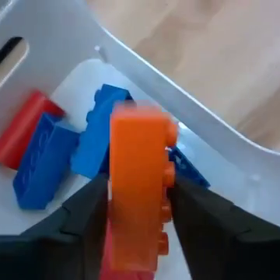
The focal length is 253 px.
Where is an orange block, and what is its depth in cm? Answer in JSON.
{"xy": [137, 186], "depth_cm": 9.2}
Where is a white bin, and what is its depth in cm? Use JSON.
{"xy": [228, 152], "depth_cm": 17.5}
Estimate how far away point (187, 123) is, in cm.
18.6
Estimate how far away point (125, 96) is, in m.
0.164
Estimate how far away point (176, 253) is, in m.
0.177
